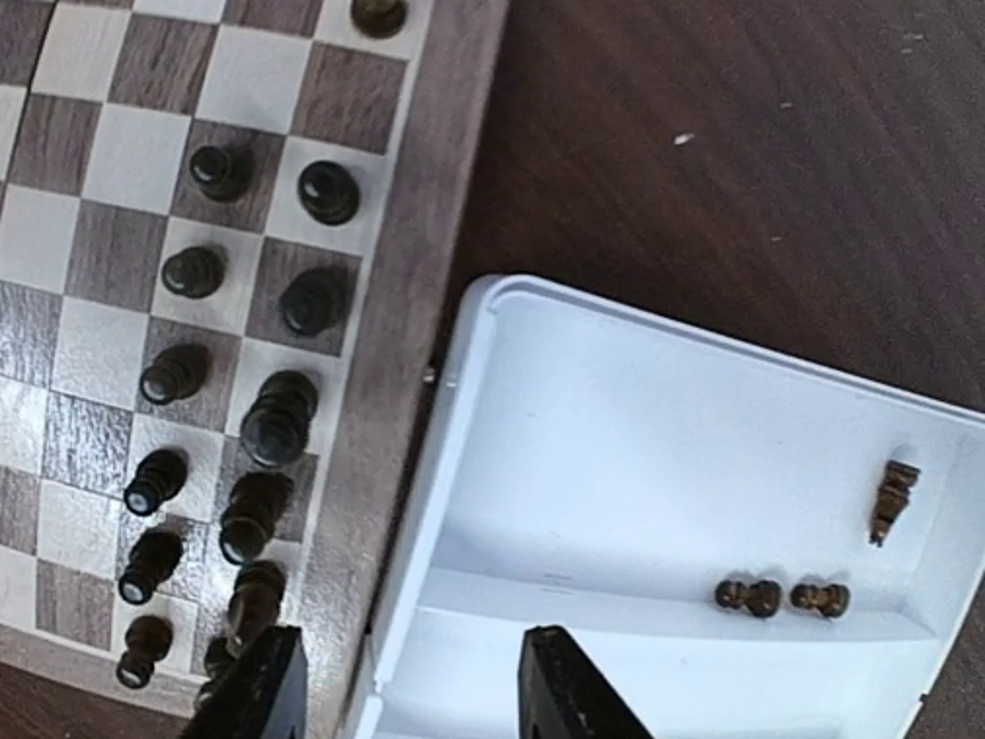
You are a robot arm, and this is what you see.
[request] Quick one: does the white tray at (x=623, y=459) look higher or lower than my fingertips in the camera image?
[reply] higher
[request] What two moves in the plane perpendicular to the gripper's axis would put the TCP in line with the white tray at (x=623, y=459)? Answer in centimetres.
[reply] right: 7.8 centimetres / down: 5.4 centimetres
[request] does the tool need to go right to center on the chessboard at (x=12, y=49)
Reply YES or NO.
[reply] NO
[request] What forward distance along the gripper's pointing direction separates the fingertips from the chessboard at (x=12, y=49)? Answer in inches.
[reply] about 5.4 inches
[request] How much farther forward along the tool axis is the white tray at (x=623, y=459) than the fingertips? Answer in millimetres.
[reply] about 122 millimetres
